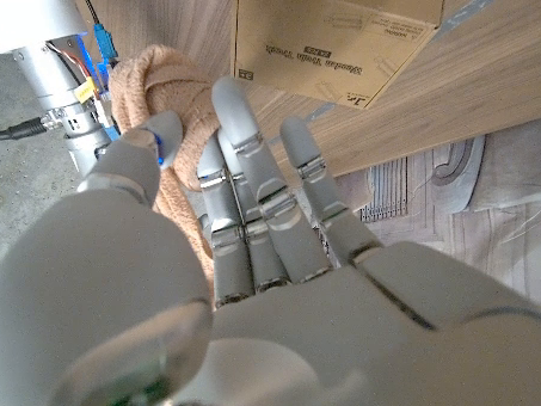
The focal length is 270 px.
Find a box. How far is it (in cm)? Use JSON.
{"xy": [325, 49], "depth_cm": 30.7}
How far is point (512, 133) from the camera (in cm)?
46.8
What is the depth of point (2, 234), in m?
0.63
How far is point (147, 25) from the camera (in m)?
0.42
